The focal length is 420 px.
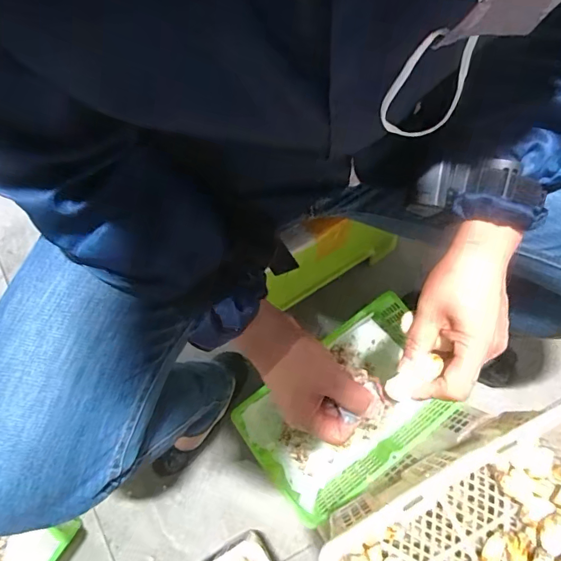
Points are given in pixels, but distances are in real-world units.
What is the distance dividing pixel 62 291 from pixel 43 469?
129 millimetres

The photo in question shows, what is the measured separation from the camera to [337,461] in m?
0.732

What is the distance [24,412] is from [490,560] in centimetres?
60.2

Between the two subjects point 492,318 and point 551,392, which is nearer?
point 492,318

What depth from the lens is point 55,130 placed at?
0.259 metres

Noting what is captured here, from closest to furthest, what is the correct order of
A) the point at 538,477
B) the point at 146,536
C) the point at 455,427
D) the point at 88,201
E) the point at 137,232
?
the point at 88,201 → the point at 137,232 → the point at 538,477 → the point at 455,427 → the point at 146,536

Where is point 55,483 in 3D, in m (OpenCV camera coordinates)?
(-0.165, 0.149, 0.312)

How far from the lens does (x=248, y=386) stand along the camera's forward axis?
746mm

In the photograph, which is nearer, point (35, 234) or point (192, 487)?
point (192, 487)

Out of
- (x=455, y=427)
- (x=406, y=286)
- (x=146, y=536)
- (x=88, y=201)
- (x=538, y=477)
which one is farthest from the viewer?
(x=406, y=286)

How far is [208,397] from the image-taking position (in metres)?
0.584

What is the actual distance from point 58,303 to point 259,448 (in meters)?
0.441

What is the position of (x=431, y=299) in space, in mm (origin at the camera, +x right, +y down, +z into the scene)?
(126, 16, 356)

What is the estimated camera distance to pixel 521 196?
346mm

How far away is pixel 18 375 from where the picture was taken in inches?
12.01

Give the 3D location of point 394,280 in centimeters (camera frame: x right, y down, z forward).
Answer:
(22.5, -0.1, 84.3)

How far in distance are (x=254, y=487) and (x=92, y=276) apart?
0.555 meters

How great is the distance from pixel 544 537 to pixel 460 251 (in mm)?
447

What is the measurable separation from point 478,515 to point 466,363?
387 mm

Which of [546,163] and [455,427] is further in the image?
[455,427]

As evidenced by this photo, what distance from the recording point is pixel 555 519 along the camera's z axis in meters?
0.542

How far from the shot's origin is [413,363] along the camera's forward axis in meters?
0.372

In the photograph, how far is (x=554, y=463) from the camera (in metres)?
0.561
